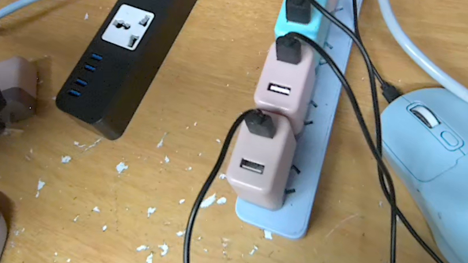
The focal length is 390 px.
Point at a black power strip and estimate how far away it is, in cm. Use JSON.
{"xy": [100, 95], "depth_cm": 28.7}
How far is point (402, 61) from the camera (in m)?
0.279
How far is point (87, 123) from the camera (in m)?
0.280
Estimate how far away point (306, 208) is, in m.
0.225
